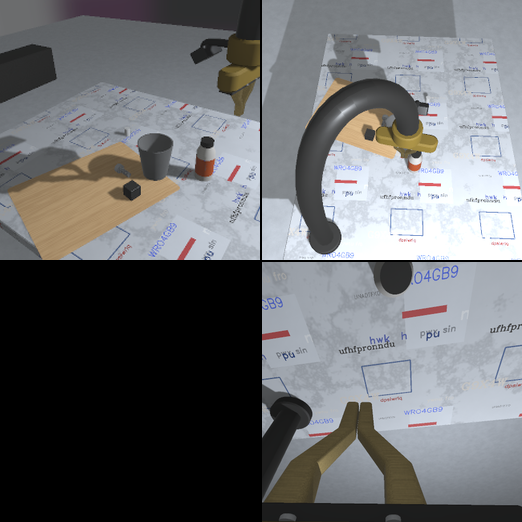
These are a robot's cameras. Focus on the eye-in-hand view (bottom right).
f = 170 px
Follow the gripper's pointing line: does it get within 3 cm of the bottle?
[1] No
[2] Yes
1
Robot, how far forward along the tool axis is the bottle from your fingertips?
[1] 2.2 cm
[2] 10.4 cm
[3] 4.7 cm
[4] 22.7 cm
2
